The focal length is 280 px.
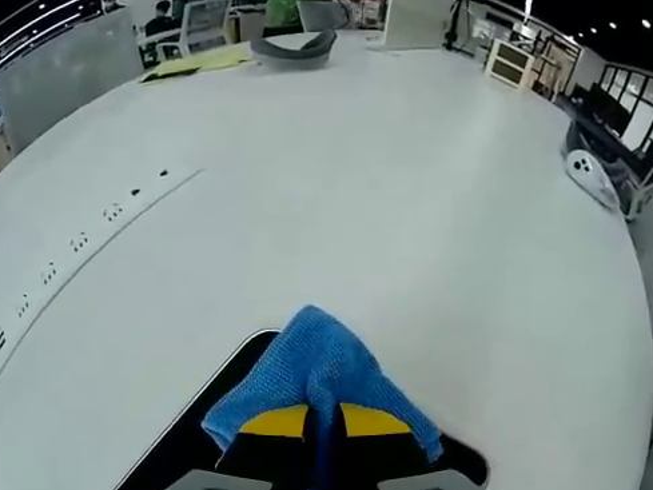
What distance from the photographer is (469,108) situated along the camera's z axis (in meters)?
0.452

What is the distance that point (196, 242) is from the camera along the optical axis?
19.2 centimetres

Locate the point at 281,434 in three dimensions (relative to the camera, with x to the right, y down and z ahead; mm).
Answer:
(-15, 63, 79)

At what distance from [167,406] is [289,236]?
138 millimetres

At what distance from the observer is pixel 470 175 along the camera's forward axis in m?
0.284

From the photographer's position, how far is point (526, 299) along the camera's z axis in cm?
18.5

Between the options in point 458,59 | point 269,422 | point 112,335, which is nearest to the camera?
point 269,422

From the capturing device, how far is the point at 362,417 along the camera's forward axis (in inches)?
3.47

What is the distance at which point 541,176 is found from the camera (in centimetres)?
32.9

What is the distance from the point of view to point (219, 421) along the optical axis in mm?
100

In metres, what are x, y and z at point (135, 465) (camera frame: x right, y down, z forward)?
(-0.103, 0.114, 0.089)

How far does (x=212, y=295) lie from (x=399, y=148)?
24.5 cm

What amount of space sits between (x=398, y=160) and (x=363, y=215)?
99 millimetres

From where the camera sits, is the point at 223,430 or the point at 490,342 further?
the point at 490,342

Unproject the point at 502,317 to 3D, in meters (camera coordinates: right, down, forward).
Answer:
(0.130, 0.048, 0.173)

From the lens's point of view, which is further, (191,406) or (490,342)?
(490,342)

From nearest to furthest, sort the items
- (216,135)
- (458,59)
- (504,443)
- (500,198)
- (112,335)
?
(504,443) < (112,335) < (500,198) < (216,135) < (458,59)

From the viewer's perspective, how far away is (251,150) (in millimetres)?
272

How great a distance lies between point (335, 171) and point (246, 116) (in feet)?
0.527

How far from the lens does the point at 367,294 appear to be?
6.93 inches

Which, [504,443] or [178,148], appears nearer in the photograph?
[504,443]

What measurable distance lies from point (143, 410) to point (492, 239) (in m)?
0.291

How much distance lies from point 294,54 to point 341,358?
1.775 feet
